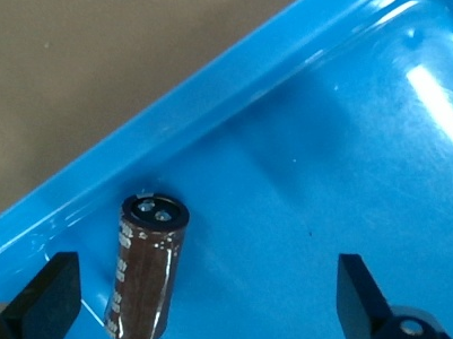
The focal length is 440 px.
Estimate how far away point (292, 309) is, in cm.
20.6
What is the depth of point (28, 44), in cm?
19.2
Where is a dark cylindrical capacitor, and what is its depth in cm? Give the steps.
Location: (154, 219)
Opposite edges: (117, 265), (174, 274)
Size in pixels = sqrt((174 - 117)**2 + (274 - 265)**2) = 58 px
Real size ~ 2.4 cm
Distance = focal length * real size / size in pixels = 440 * 2.4 / 58 = 18.2 cm
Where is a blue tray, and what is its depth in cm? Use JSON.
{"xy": [402, 123], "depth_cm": 17.4}
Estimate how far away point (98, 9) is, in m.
0.18
